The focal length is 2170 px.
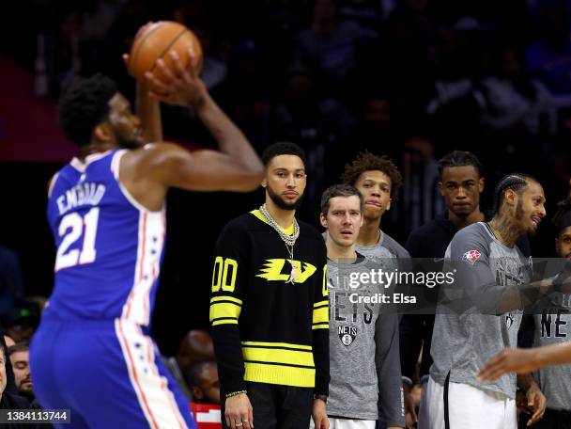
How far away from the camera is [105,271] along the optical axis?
8.57 m

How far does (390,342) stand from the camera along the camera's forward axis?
40.6 ft

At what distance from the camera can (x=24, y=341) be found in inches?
677

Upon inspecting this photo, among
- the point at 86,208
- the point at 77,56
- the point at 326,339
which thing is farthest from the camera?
the point at 77,56

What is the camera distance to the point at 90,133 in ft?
29.2

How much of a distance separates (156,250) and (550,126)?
1321 centimetres

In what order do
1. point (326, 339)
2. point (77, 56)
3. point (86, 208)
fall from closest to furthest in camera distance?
point (86, 208) → point (326, 339) → point (77, 56)

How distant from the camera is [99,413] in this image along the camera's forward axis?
8.38m

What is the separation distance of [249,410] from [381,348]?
1743 mm

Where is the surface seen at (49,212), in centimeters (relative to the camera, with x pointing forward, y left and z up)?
(908, 99, 1)

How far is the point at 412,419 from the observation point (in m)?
14.1

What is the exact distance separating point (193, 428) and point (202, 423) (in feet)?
16.1

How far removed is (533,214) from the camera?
12179 millimetres

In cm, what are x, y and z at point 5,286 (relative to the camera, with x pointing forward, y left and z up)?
(1872, 242, -62)

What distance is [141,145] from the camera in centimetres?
898

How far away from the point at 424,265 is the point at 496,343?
1.25 meters

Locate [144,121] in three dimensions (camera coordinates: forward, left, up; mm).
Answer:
(9383, 611, 400)

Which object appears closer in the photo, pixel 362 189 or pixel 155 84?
pixel 155 84

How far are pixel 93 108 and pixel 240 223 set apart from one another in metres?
2.82

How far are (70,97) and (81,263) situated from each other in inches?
29.5

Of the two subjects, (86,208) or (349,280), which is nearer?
(86,208)

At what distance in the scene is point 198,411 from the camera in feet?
44.3
